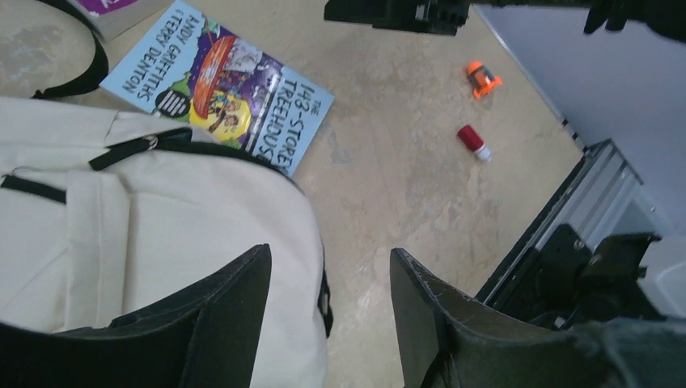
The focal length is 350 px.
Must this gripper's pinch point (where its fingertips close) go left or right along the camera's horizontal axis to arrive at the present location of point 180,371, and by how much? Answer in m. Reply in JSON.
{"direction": "left", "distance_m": 0.025}

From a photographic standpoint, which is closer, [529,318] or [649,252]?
[649,252]

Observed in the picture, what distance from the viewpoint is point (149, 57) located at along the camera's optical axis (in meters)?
0.345

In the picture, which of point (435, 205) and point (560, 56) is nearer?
point (435, 205)

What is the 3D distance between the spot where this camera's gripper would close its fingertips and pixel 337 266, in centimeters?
25.0

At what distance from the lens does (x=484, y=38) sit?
0.548m

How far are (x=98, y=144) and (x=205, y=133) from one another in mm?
85

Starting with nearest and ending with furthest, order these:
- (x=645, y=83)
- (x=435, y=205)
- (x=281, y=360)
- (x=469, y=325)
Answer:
(x=469, y=325) < (x=281, y=360) < (x=435, y=205) < (x=645, y=83)

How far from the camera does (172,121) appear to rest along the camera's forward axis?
310mm

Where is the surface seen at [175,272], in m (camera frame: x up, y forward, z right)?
(-0.065, 0.294, -0.145)

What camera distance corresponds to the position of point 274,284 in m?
0.302

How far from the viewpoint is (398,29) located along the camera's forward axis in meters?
0.283

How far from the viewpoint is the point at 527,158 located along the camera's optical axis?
1.728 ft

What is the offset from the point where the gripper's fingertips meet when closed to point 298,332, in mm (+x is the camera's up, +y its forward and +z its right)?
(-91, 145, -34)

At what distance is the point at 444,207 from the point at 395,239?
8.6 centimetres

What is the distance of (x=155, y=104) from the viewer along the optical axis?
0.338 metres

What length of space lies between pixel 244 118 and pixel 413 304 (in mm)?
319

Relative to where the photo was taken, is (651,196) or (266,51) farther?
(651,196)

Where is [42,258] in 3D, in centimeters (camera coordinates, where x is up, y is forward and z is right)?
(-4.6, 25.1, -22.1)

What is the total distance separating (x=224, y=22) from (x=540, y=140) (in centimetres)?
48.2

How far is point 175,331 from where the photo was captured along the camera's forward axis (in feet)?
0.216

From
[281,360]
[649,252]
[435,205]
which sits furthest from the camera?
[435,205]

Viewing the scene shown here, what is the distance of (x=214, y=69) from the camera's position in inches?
14.48

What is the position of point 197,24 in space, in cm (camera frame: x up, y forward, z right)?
(18.3, 37.1, -16.1)

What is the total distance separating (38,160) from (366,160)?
12.21 inches

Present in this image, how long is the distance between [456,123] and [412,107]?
0.237 feet

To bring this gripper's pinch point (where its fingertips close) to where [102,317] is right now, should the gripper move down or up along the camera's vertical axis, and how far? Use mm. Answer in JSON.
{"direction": "down", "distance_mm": 64}
